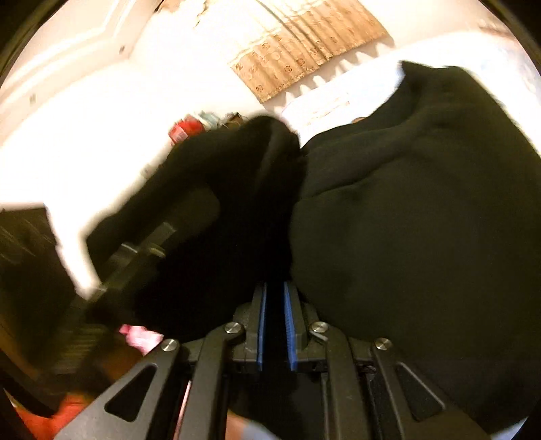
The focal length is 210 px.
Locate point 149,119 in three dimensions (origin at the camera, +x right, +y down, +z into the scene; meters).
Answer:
(-1.339, -1.234, 1.713)

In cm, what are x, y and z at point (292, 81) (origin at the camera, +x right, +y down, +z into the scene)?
(17.2, -141.4, 156.2)

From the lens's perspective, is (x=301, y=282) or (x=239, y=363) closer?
(x=239, y=363)

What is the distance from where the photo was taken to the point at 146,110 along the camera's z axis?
1685mm

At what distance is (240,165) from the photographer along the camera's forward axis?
0.360 feet

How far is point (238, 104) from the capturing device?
6.405 ft

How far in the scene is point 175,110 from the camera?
1956 mm

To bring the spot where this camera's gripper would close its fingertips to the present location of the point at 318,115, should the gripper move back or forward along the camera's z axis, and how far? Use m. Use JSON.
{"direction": "forward", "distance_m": 0.355}

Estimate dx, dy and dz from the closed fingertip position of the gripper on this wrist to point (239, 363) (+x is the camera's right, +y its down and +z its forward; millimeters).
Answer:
(-13, 8, -68)

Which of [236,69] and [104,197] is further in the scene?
[236,69]

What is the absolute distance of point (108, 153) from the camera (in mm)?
1362

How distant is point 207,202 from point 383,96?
1.379 ft

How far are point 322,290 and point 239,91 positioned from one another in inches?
91.75

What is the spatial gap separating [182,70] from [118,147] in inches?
45.52

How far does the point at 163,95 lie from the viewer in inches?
72.40

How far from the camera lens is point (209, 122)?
2.04 metres

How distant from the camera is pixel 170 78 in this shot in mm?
1758

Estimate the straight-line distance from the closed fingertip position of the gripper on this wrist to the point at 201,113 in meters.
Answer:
2.48

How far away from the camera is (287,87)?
64.31 inches

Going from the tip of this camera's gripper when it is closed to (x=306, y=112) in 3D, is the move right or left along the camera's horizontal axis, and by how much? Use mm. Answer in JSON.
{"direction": "right", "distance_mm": 105}

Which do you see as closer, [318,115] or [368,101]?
[368,101]

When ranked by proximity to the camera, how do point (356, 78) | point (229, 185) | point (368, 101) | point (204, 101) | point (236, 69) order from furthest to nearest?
point (204, 101), point (236, 69), point (356, 78), point (368, 101), point (229, 185)

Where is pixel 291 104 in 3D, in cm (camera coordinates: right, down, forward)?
(9.6, -69.4, 96.7)

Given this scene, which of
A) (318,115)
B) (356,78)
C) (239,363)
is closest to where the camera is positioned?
(239,363)

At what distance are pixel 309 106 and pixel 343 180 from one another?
69.5 centimetres

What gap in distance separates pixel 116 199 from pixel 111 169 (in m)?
0.30

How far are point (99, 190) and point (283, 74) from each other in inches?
76.39
